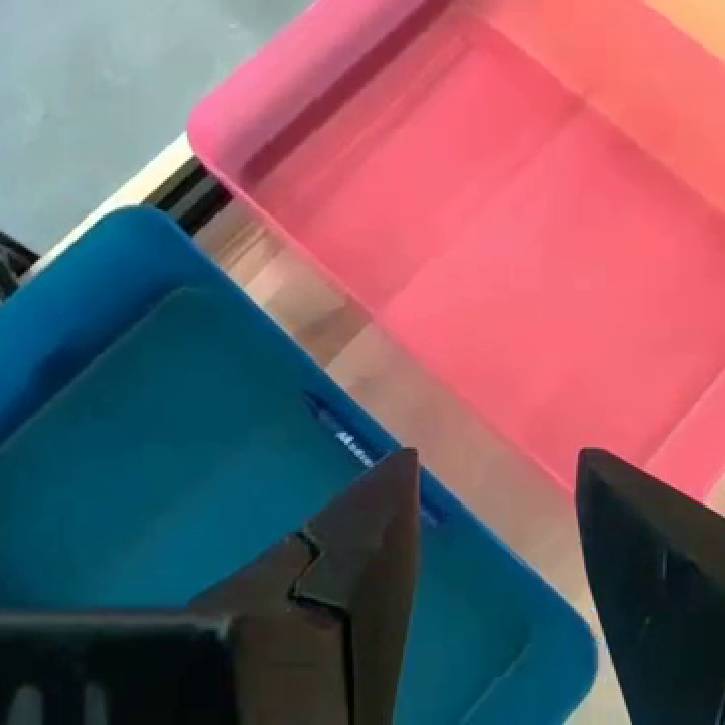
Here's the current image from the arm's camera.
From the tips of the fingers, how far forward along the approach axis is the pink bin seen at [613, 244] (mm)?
Close to 237 mm.
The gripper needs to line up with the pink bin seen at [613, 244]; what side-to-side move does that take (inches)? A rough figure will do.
From here, 3 in to the right.
